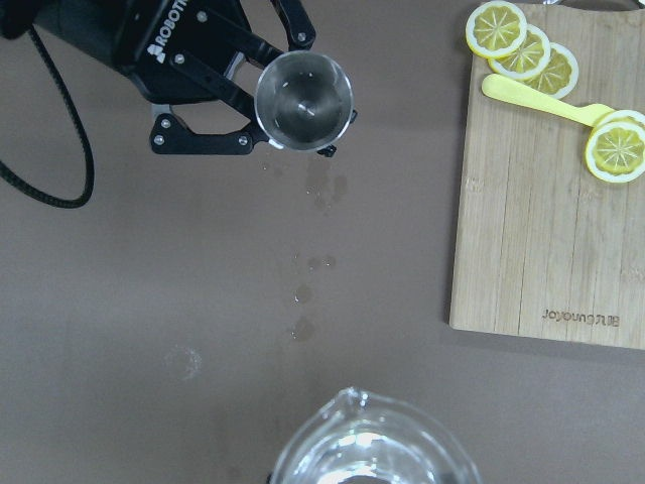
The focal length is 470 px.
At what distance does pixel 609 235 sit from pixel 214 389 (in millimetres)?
426

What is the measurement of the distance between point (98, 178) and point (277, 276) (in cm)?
23.1

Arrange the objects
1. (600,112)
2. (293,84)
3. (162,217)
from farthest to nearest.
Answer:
(162,217) > (600,112) > (293,84)

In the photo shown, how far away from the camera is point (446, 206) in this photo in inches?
18.86

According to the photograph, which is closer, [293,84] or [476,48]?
[293,84]

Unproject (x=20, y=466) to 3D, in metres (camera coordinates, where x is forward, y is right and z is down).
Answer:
(0.516, -0.338, 0.252)

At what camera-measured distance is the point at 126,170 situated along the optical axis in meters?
0.52

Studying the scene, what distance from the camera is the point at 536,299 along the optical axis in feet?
1.48

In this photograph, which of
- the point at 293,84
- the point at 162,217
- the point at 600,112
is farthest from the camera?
the point at 162,217

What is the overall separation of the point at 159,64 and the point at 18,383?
0.45 m

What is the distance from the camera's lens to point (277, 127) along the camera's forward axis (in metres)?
0.24

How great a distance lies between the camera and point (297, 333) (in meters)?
0.49

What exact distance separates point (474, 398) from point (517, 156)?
0.803 ft

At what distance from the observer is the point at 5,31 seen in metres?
0.23

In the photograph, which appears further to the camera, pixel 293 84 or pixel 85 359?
pixel 85 359

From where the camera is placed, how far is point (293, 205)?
497mm

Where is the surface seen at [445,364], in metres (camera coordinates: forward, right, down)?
(0.473, 0.124, 0.126)

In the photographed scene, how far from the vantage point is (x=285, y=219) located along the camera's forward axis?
0.50 metres

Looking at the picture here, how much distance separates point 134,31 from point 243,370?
351 mm

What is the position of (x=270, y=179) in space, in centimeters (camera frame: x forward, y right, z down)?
(50.0, -5.7, -6.5)

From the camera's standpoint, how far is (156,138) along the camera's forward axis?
26.5 cm

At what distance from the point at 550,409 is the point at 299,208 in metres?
0.32

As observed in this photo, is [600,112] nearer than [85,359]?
Yes
